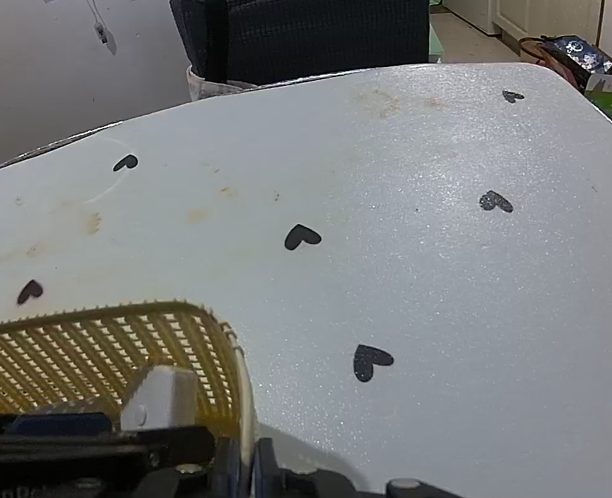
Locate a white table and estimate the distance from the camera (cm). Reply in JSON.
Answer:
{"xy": [428, 274], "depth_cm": 31.9}

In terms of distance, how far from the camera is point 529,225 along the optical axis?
0.342 m

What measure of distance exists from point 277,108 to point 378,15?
0.280 metres

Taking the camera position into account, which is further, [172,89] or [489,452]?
[172,89]

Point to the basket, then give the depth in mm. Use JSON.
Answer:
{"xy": [88, 350], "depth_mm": 202}

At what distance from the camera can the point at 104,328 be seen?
0.641 ft

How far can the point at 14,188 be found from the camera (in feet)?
1.574

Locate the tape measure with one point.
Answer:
[160, 397]

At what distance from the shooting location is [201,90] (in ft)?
2.243

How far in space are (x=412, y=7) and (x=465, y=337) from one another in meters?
0.552

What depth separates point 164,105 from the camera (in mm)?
1135

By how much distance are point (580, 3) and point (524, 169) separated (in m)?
1.741

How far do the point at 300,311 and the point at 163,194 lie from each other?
0.189 meters

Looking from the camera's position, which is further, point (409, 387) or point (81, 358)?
point (409, 387)

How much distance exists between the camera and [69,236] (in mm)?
397

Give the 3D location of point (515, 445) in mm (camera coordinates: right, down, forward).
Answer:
(122, 104, 229)

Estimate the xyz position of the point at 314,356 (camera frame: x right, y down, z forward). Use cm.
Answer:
(0.6, 6.6, 28.4)

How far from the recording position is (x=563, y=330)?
275 mm

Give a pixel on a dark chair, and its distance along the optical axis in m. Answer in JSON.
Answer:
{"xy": [302, 21], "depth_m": 0.624}

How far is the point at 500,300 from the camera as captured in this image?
29.7 cm

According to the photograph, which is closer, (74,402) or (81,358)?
(81,358)
